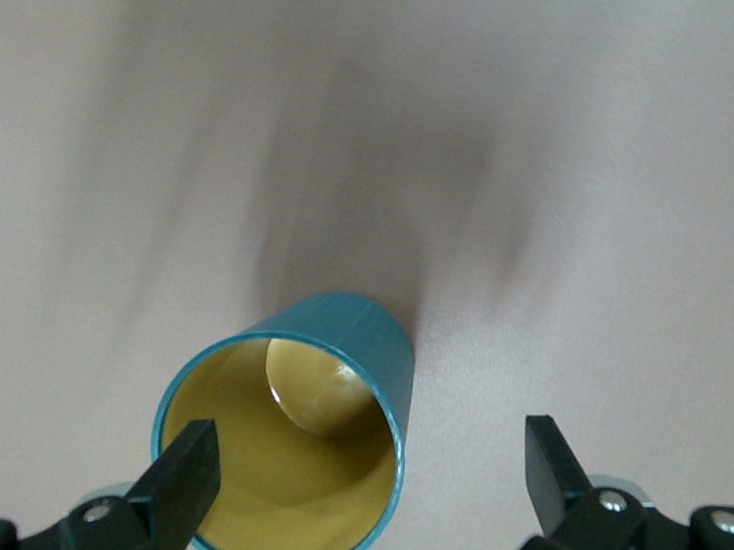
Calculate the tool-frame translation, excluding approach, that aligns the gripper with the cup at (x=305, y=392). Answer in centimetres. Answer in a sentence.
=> It's 3.6 cm left and 2.4 cm down in the gripper's frame.
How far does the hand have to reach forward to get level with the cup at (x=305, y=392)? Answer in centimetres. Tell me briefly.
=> 8.1 cm in the pointing direction.
